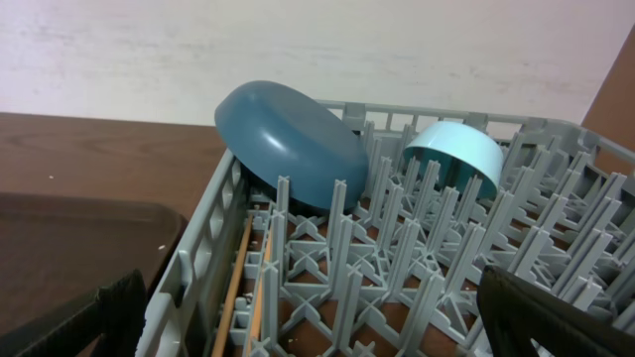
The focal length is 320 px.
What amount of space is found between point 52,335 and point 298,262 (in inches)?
9.64

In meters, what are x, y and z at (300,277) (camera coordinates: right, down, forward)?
(-0.013, 0.093, 0.298)

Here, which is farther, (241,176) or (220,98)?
(220,98)

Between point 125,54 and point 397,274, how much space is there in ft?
1.822

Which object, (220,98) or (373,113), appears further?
(220,98)

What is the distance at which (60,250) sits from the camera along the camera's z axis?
0.313 m

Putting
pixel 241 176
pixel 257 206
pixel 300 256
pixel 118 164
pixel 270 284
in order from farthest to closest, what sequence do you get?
1. pixel 118 164
2. pixel 257 206
3. pixel 241 176
4. pixel 300 256
5. pixel 270 284

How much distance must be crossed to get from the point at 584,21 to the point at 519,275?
19.92 inches

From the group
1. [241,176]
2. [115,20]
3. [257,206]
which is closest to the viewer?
[241,176]

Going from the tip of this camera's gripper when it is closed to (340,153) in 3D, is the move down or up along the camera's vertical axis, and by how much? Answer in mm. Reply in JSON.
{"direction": "up", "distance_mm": 60}

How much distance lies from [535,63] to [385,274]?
1.656 feet

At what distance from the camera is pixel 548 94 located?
23.16 inches

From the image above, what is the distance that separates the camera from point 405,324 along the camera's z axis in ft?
0.785

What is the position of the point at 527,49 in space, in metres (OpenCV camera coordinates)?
(0.367, -0.220, 0.550)

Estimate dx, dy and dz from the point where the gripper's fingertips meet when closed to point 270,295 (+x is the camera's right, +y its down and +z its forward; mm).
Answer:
(-29, 43, 117)

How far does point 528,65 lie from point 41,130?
2.761ft

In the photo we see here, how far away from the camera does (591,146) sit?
447mm

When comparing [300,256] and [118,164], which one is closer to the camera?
[300,256]

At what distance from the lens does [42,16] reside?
1.679 ft

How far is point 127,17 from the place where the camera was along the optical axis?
0.515 meters

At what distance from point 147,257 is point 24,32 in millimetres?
489

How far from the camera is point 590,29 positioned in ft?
1.761

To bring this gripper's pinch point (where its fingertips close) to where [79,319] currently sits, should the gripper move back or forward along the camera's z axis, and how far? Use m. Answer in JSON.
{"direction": "back", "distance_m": 0.027}

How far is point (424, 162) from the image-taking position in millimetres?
419

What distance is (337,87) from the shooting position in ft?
1.889

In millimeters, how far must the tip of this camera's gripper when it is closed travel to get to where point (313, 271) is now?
213

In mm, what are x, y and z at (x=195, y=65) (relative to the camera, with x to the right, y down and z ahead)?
(-204, -191, 553)
